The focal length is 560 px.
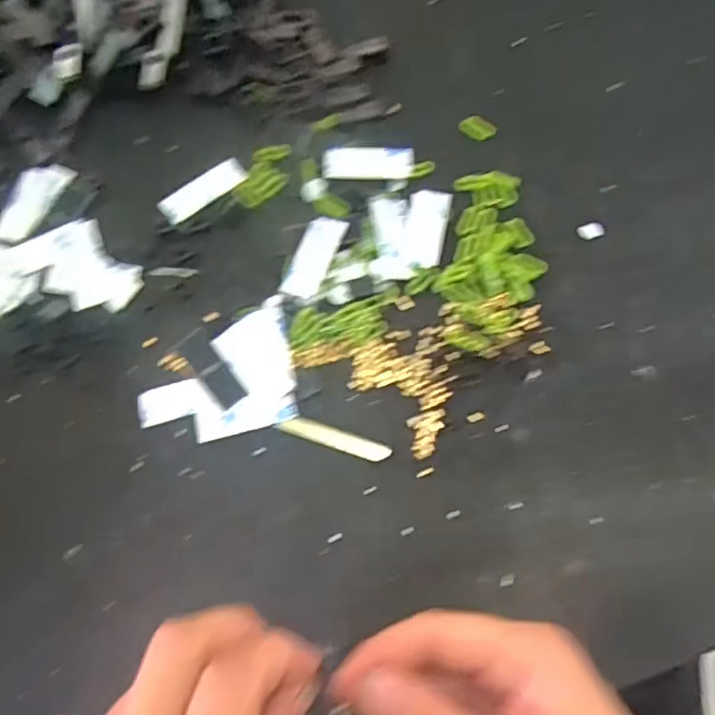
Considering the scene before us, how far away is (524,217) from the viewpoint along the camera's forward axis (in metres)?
0.340

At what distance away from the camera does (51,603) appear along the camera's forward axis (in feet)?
0.943

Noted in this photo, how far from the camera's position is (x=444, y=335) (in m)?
0.320

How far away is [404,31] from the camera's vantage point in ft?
1.272

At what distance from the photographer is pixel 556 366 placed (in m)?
0.313

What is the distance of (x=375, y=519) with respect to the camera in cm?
29.3

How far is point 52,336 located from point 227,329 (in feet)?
0.323

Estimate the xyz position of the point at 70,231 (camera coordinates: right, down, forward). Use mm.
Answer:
(-170, -75, 334)

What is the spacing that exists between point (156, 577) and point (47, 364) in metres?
0.135

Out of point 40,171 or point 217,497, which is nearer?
point 217,497

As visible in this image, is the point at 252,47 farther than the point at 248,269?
Yes

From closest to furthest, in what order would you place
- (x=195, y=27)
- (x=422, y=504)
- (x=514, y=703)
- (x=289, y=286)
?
1. (x=514, y=703)
2. (x=422, y=504)
3. (x=289, y=286)
4. (x=195, y=27)

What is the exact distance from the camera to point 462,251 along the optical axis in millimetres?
334

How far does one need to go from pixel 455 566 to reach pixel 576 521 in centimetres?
6.6

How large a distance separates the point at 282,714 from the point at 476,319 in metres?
0.214

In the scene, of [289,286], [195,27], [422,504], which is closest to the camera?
[422,504]

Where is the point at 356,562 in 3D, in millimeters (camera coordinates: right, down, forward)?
(-1, 105, 287)

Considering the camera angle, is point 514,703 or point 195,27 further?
point 195,27

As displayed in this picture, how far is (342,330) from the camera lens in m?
0.322

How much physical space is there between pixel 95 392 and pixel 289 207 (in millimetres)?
158

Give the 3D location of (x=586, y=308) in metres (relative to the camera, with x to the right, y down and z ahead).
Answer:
(0.133, -0.028, 0.326)

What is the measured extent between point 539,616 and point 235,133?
1.086 feet

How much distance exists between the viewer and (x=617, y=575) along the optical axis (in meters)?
0.281
